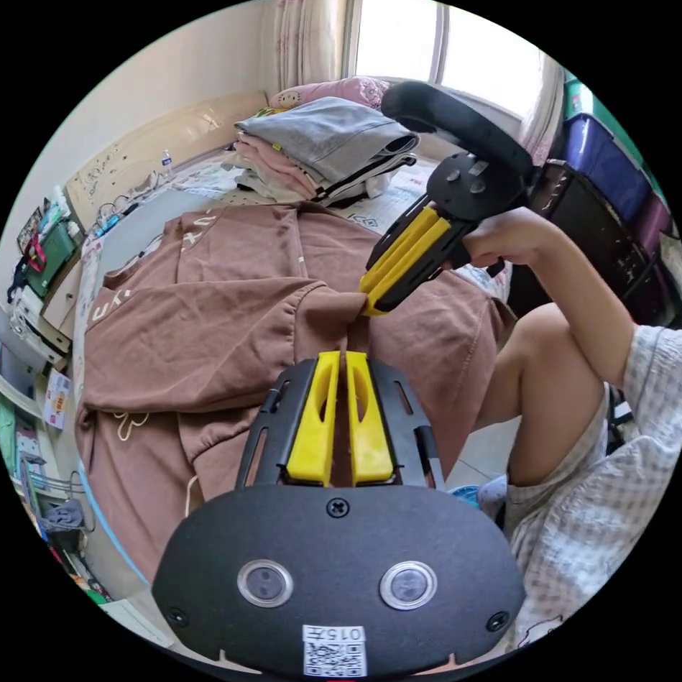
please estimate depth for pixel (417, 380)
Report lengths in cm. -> 19.2
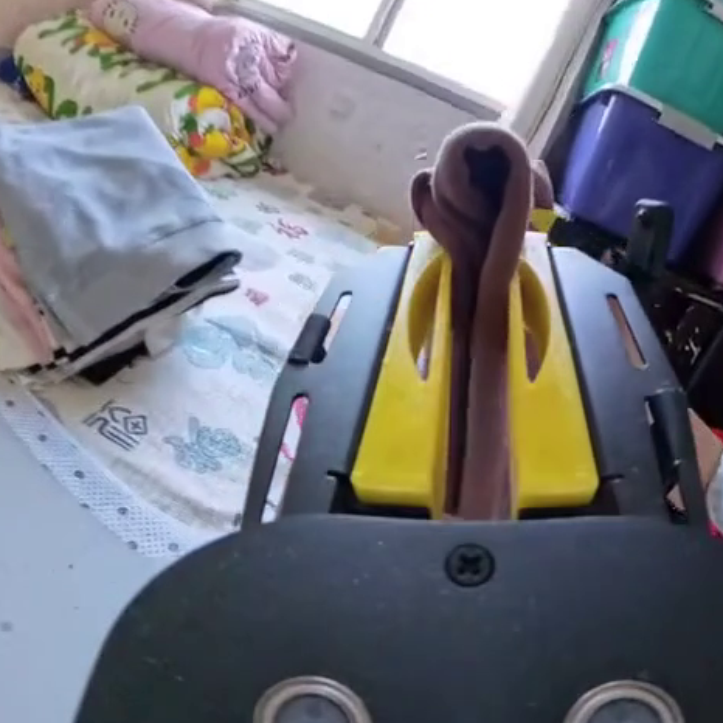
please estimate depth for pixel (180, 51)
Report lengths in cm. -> 114.0
